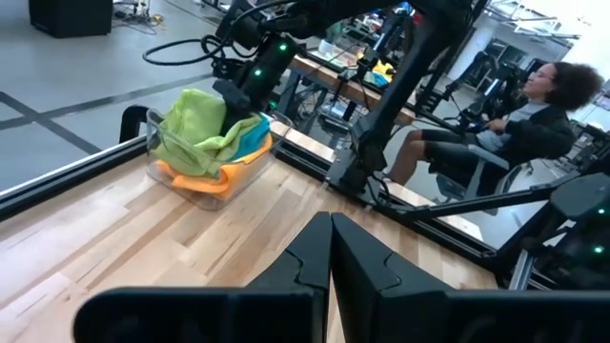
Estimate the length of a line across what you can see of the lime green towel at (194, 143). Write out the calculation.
True size: about 13.5 cm
Opposite edges: (175, 170), (224, 103)
Size in pixels = sqrt((224 - 175)^2 + (170 - 103)^2) = 83 px
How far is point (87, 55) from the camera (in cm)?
256.8
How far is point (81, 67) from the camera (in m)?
2.381
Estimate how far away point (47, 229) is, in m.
0.367
